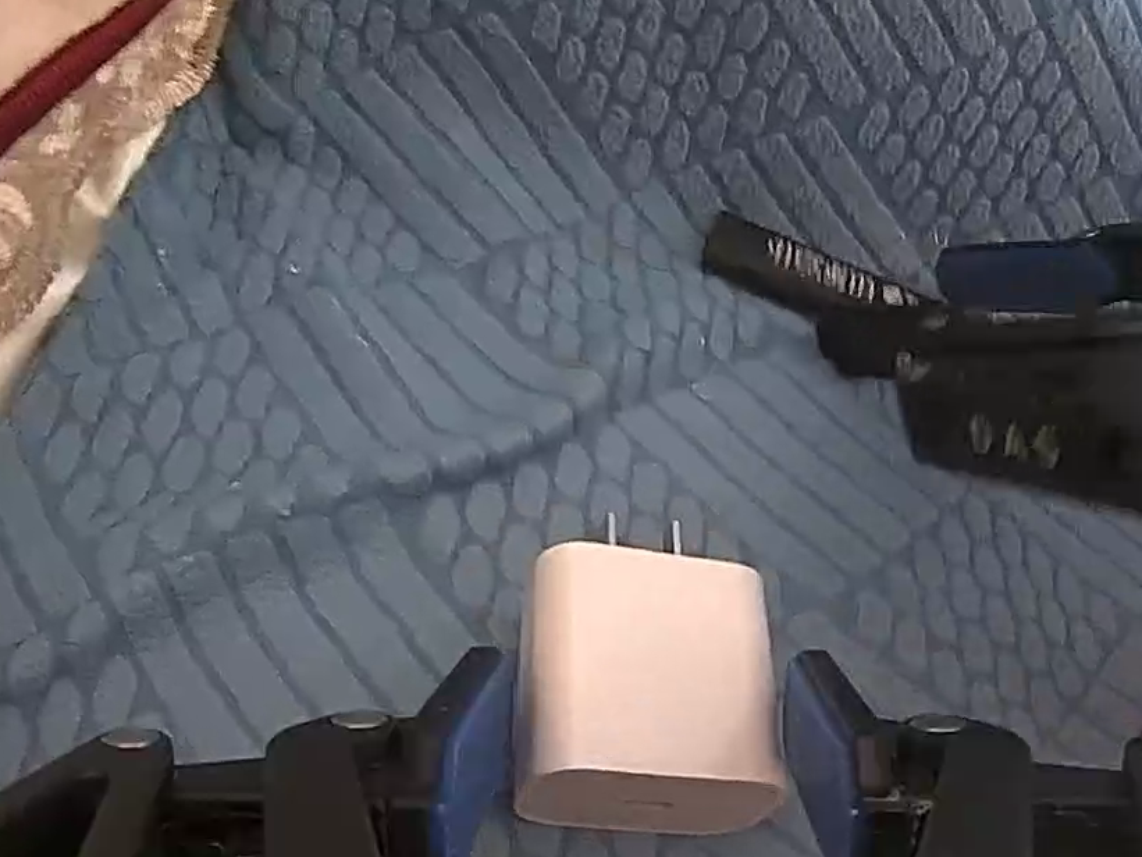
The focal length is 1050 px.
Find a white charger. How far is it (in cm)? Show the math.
Location: (648, 665)
Opposite edges: (646, 831), (662, 552)
Span in pixels = √((662 − 646)² + (831 − 552)²) = 279 px
Real span ≈ 4.2 cm
Distance = focal length × real span / span in pixels = 1050 × 4.2 / 279 = 15.8 cm
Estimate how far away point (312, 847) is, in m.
0.078
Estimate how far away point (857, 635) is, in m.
0.220
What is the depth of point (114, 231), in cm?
21.6
